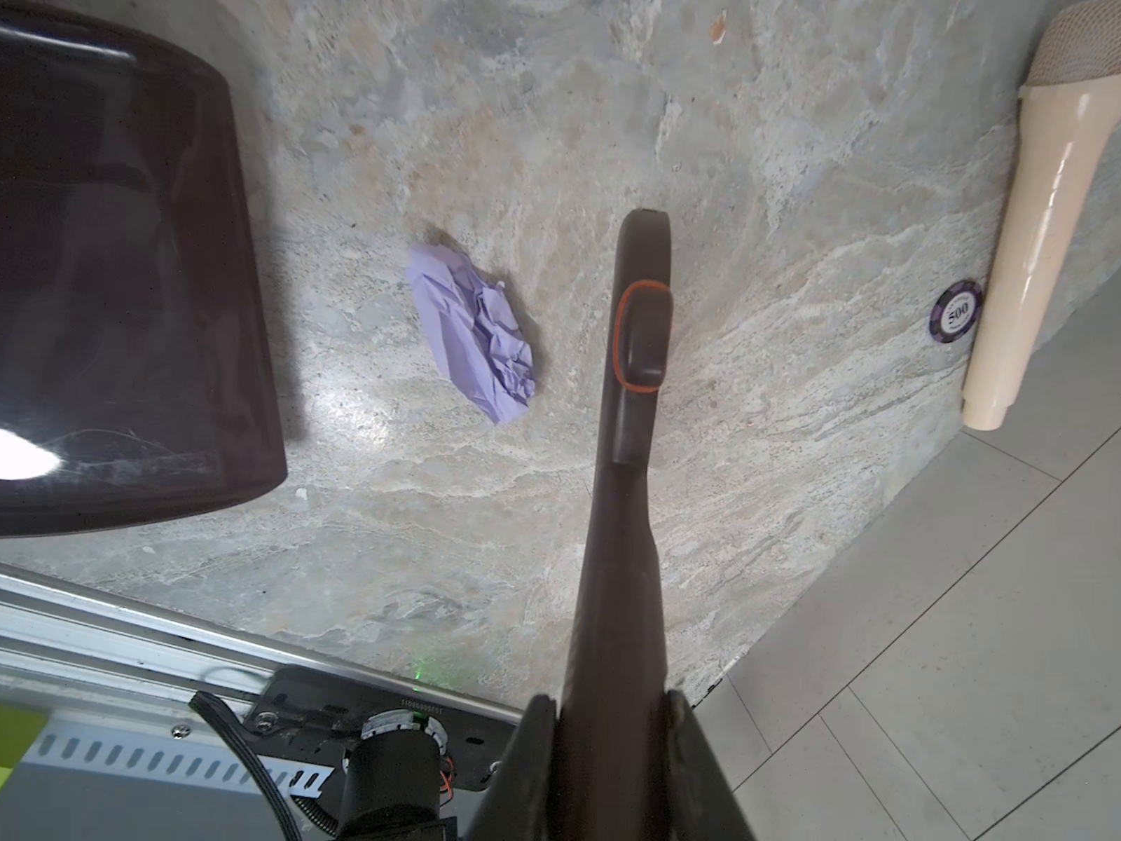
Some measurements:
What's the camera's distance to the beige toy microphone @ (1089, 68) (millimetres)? Its depth is about 236 mm.
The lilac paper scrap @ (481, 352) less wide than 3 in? yep
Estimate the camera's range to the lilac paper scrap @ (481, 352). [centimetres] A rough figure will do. Somewhere near 25 cm.
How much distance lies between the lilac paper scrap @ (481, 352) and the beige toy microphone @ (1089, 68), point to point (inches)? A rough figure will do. It's about 13 in.
